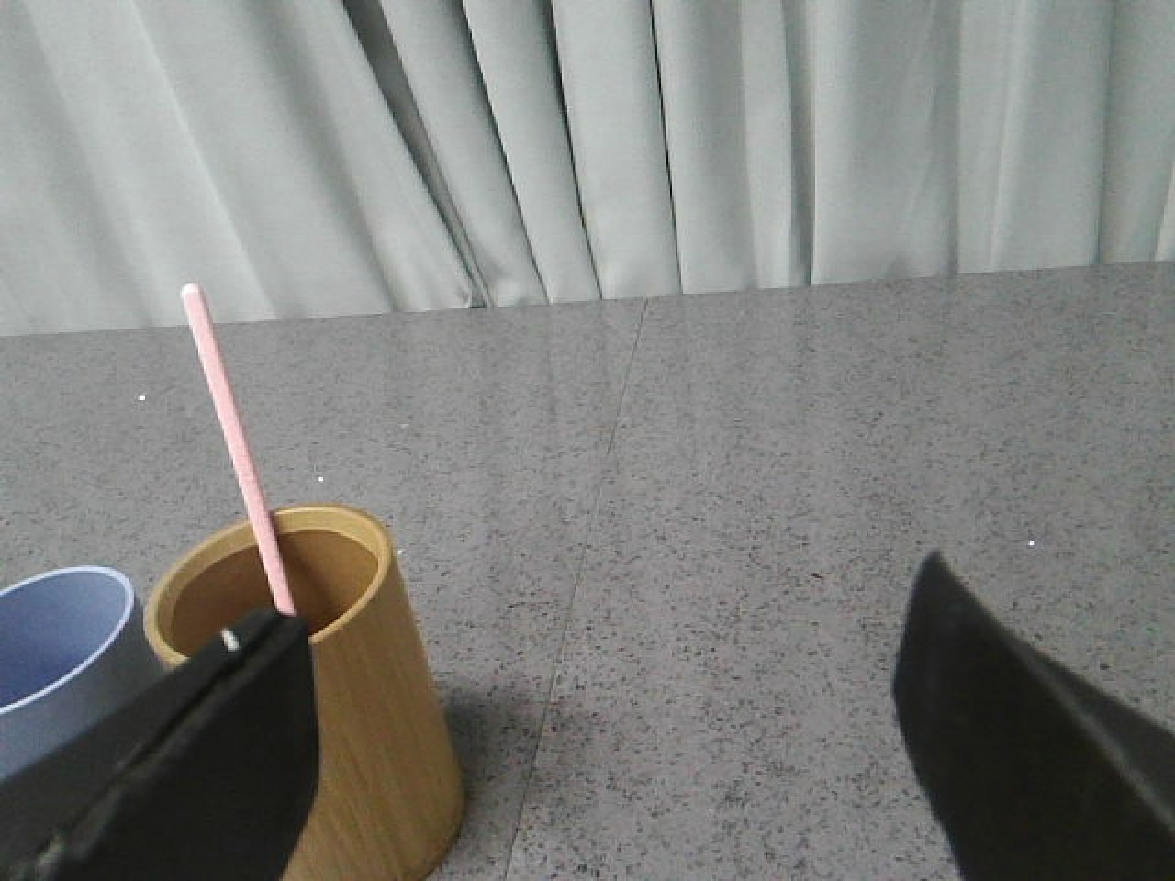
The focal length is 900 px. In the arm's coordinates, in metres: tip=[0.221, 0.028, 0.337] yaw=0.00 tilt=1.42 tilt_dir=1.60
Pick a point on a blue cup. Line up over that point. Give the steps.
Blue cup: at (57, 657)
Where the gripper would land: below the image
Gap right in the image ≈ -0.252 m
Gap up in the image ≈ 0.193 m
Image right, in the arm's axes = (cos(yaw), sin(yaw)) = (cos(0.00), sin(0.00)) = (1.000, 0.000)
Image up, in the arm's axes = (-sin(yaw), cos(yaw)) = (0.000, 1.000)
Move = gap right × image right + gap up × image up = -0.252 × (1.000, 0.000) + 0.193 × (0.000, 1.000) = (-0.252, 0.193) m
New position = tip + move = (0.221, 0.028) + (-0.252, 0.193) = (-0.031, 0.221) m
Length of the move = √((-0.252)² + 0.193²) = 0.317 m
Already lined up (within 0.02 m)? 0.317 ≥ 0.02, so no
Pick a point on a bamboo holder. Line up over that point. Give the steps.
Bamboo holder: at (380, 735)
Where the gripper would land: below the image
Gap right in the image ≈ -0.098 m
Gap up in the image ≈ 0.125 m
Image right, in the arm's axes = (cos(yaw), sin(yaw)) = (cos(0.00), sin(0.00)) = (1.000, 0.000)
Image up, in the arm's axes = (-sin(yaw), cos(yaw)) = (0.000, 1.000)
Move = gap right × image right + gap up × image up = -0.098 × (1.000, 0.000) + 0.125 × (0.000, 1.000) = (-0.098, 0.125) m
New position = tip + move = (0.221, 0.028) + (-0.098, 0.125) = (0.123, 0.153) m
Length of the move = √((-0.098)² + 0.125²) = 0.159 m
Already lined up (within 0.02 m)? 0.159 ≥ 0.02, so no
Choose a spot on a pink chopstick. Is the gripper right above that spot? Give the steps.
Pink chopstick: at (235, 448)
Where the gripper would land: below the image
Gap right in the image ≈ -0.126 m
Gap up in the image ≈ 0.164 m
Image right, in the arm's axes = (cos(yaw), sin(yaw)) = (cos(0.00), sin(0.00)) = (1.000, 0.000)
Image up, in the arm's axes = (-sin(yaw), cos(yaw)) = (0.000, 1.000)
Move = gap right × image right + gap up × image up = -0.126 × (1.000, 0.000) + 0.164 × (0.000, 1.000) = (-0.126, 0.164) m
New position = tip + move = (0.221, 0.028) + (-0.126, 0.164) = (0.095, 0.192) m
Length of the move = √((-0.126)² + 0.164²) = 0.207 m
Lined up (within 0.02 m)? 0.207 ≥ 0.02, so no
